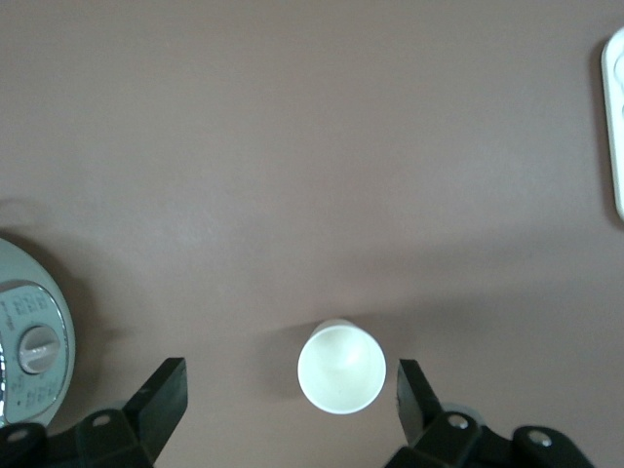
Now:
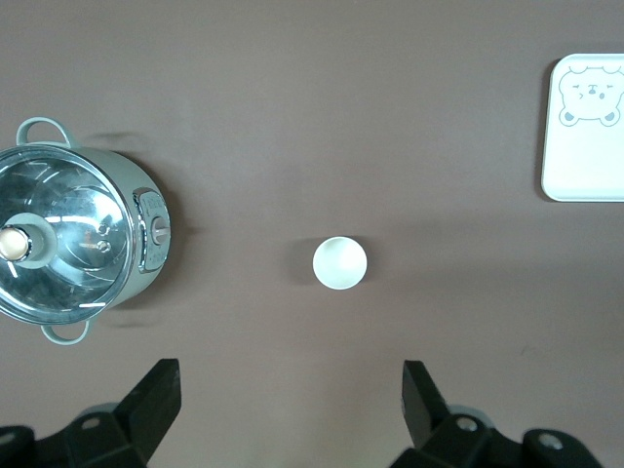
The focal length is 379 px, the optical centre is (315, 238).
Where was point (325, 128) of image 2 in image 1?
[295, 163]
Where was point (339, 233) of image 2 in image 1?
[334, 313]
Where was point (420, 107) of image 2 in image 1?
[427, 120]
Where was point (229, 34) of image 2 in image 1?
[147, 49]
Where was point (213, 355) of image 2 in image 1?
out of view
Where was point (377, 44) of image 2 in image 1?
[356, 42]
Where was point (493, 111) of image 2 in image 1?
[530, 115]
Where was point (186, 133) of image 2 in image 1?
[94, 191]
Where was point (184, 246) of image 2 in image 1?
[102, 359]
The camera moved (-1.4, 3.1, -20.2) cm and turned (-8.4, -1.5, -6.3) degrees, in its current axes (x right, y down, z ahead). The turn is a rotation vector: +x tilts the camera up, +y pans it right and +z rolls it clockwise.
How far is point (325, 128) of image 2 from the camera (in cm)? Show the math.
In image 1: (295, 163)
Lens distortion: small
With the camera's turn undone = (295, 163) rotated by (8.4, 1.5, 6.3) degrees = (316, 102)
Shift in y = 102 - 128 = -26 px
Pixels from centre = 102 - 238 = -136 px
Depth = (focal length * move down - pixels from centre * move ahead) / shift = (379 * 3.1 - (-136) * (-20.2)) / (-26) = (1174.9 - 2747.2) / (-26) = -1572.3 / (-26) = 60.5 cm
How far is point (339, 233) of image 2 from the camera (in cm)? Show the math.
In image 1: (334, 313)
Lens distortion: small
With the camera's turn undone = (334, 313) rotated by (8.4, 1.5, 6.3) degrees = (338, 259)
Shift in y = 259 - 233 = 26 px
Pixels from centre = 259 - 238 = 21 px
Depth = (focal length * move down - pixels from centre * move ahead) / shift = (379 * 3.1 - 21 * (-20.2)) / 26 = (1174.9 - (-424.2)) / 26 = 1599.1 / 26 = 61.5 cm
